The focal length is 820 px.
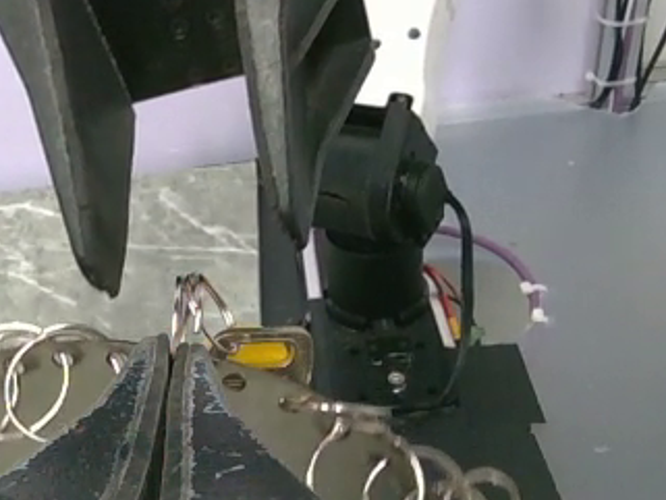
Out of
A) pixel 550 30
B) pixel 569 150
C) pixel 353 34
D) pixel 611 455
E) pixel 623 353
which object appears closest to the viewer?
pixel 353 34

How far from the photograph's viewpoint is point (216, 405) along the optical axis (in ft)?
0.356

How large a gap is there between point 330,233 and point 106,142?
0.319 m

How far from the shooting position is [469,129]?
0.765m

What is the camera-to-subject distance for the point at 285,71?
0.160m

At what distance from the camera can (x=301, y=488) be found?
0.083m

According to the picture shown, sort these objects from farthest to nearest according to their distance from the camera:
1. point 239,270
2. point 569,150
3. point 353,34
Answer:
point 569,150 > point 239,270 > point 353,34

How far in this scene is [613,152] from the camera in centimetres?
71.1

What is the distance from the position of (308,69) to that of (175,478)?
0.435ft

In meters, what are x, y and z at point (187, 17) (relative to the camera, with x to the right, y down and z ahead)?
(-0.038, -0.060, 0.208)

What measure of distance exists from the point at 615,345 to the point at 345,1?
0.376 m

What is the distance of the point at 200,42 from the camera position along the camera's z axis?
0.214m

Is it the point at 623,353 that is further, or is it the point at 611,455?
the point at 623,353

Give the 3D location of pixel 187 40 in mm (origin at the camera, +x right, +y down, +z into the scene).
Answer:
(-39, -55, 213)

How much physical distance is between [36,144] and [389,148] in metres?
0.465

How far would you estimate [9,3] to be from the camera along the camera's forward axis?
0.543 feet

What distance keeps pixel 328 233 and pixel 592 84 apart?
39.7 cm

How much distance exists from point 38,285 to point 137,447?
562 millimetres

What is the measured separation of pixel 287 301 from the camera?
1.911 ft

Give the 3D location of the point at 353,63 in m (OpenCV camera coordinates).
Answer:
(0.004, -0.047, 0.208)

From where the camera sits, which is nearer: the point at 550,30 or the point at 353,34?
the point at 353,34

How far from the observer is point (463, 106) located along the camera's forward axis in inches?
31.39

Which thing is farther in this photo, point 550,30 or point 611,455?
point 550,30
